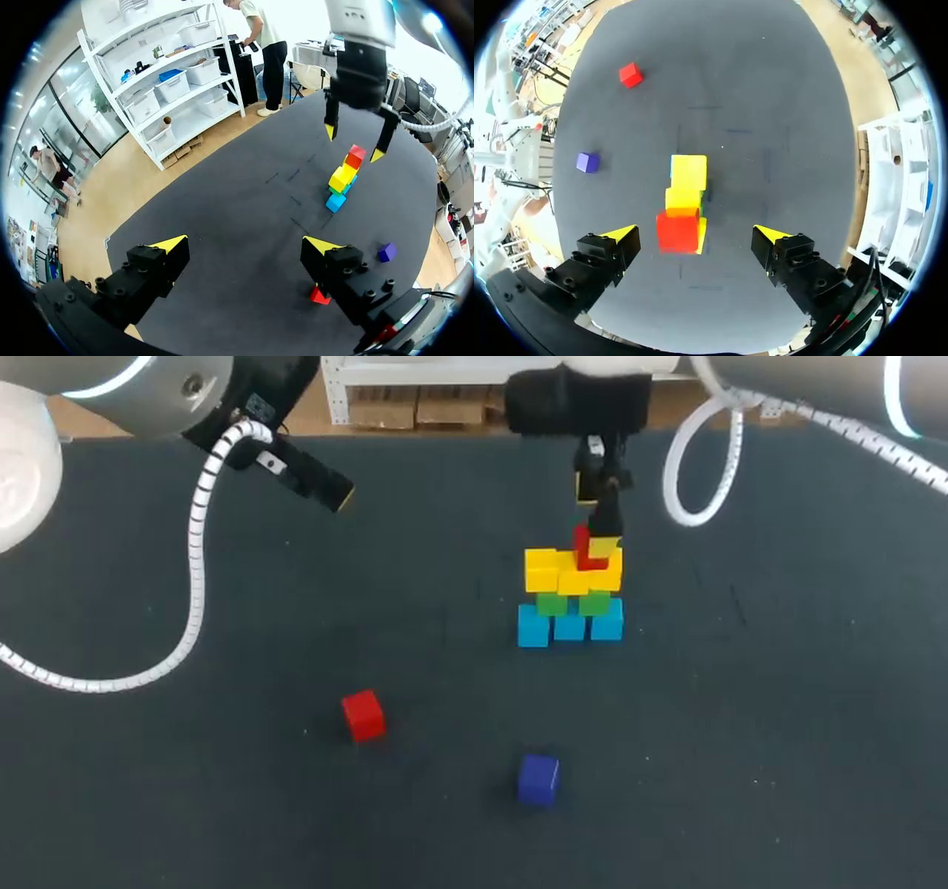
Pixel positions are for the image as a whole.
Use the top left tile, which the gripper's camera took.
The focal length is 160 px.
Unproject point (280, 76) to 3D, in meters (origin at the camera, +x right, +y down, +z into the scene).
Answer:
(0.362, -1.036, 1.251)

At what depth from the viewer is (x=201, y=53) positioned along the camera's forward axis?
1273 mm

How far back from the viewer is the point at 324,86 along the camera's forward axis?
1.163 m

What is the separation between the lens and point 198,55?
1.272 meters

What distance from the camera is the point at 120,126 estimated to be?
7.063 ft

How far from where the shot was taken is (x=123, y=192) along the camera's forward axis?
1.425 m

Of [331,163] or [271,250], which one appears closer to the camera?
[271,250]

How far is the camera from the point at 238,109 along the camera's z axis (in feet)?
5.321

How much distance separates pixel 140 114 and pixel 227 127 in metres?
0.951

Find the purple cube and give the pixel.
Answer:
[386,252]

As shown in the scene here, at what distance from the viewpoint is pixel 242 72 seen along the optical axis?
1500mm

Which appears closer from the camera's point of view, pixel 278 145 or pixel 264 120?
pixel 278 145

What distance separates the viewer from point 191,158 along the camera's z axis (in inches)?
58.71

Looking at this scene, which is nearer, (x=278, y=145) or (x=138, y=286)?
(x=138, y=286)

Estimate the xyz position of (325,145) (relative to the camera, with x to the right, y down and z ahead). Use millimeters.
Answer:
(234, -105, 398)

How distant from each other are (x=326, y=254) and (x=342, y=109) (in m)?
0.634

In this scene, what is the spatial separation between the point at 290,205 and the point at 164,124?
1.405m

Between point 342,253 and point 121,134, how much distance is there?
11.227 feet
